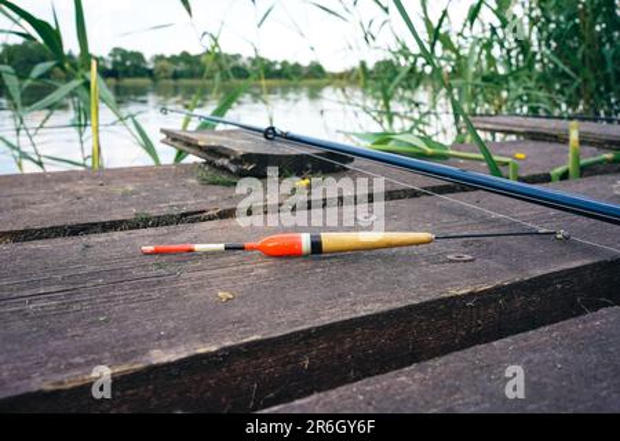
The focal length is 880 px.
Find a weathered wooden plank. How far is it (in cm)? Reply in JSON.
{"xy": [254, 153], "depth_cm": 66.9}
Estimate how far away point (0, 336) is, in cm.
42.4
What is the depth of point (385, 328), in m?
0.442
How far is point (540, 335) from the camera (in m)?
0.434
